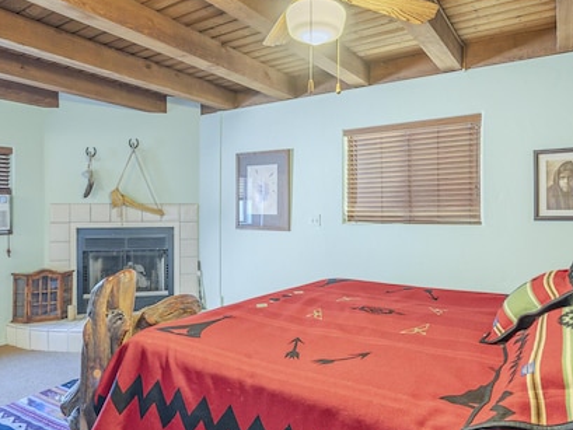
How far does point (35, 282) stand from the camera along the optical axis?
4183mm

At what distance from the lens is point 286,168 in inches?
161

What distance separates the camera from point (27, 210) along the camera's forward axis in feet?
13.9

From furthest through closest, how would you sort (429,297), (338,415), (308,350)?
(429,297), (308,350), (338,415)

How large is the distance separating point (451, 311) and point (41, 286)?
3.82m

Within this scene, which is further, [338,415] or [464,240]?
[464,240]

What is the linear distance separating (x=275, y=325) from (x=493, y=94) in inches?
95.1

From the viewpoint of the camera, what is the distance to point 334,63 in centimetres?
320

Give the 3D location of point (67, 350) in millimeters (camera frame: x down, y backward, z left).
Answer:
(1200, -3877, 1931)

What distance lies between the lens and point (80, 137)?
14.4 feet

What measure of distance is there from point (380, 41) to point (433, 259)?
1693 millimetres

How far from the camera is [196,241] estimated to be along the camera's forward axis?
15.5 ft

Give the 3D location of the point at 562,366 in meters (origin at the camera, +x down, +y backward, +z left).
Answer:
(0.35, -1.00, -0.64)

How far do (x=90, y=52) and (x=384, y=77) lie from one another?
226 cm

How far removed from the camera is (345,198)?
3.80 metres

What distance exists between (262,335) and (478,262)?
212cm

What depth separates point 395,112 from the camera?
3.54 metres

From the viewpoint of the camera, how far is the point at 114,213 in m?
4.48

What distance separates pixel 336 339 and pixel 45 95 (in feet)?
13.1

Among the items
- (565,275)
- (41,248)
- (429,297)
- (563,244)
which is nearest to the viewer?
(565,275)

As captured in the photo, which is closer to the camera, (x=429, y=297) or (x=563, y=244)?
(x=429, y=297)

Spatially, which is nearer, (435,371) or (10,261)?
(435,371)

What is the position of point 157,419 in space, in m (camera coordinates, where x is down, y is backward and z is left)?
(0.69, -1.47, 0.43)
